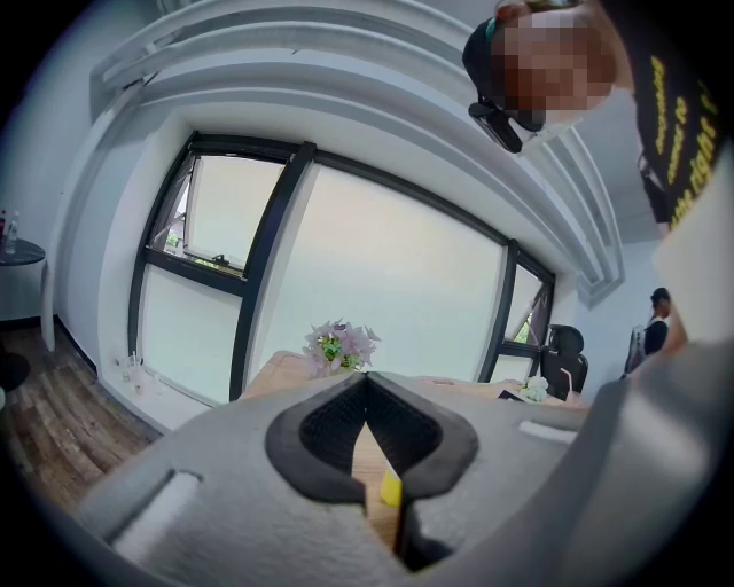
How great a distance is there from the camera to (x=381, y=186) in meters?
0.996

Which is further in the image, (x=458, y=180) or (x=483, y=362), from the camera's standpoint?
(x=483, y=362)

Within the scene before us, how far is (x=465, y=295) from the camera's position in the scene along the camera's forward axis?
1.144 meters

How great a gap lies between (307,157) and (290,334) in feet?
3.300

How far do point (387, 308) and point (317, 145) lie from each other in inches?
42.06

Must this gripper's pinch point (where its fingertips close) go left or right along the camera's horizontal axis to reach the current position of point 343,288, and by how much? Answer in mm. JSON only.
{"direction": "left", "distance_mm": 144}

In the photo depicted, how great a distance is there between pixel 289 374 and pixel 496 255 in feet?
5.163

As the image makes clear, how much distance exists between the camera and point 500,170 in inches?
31.61

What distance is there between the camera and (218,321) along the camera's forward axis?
2.601ft

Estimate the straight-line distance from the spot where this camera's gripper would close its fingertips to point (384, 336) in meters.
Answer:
0.944

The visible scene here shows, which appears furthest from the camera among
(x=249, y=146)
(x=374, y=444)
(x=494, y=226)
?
(x=494, y=226)

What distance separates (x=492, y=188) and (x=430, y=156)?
1.379ft

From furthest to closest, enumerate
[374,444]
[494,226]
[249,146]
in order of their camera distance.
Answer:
[494,226] → [249,146] → [374,444]

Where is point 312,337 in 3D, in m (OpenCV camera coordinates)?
(-0.144, 0.120, 0.433)

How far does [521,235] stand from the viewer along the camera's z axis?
3.450 ft

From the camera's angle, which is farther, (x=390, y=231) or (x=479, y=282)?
(x=479, y=282)

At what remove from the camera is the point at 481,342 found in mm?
1199

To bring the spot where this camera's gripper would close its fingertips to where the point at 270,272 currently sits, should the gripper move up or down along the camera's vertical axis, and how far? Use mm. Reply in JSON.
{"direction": "up", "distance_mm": 157}

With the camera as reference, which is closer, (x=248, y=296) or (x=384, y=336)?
(x=248, y=296)

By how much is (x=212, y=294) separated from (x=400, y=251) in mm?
1126

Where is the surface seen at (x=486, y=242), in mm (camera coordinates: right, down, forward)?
(938, -388, 1185)

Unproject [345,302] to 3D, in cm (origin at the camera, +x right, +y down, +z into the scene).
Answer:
(-12.4, 5.9, 97.1)

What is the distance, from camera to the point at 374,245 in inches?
39.22

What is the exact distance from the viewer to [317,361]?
403 mm

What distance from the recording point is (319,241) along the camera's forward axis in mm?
933

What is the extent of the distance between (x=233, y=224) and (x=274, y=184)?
0.385m

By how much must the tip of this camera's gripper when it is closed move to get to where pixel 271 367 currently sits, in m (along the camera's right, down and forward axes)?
(-0.286, 0.166, 0.330)
